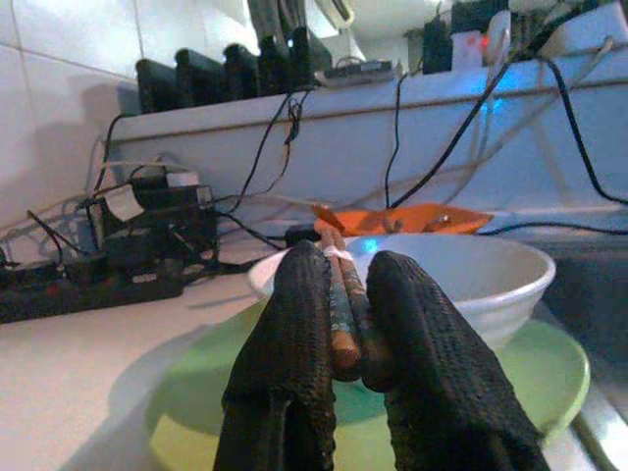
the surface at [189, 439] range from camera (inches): 6.9
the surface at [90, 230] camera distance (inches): 25.0
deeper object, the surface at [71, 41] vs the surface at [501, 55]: surface at [71, 41]
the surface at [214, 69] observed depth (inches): 28.4
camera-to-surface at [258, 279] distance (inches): 8.0
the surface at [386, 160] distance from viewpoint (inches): 22.8
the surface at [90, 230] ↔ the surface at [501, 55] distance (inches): 26.1
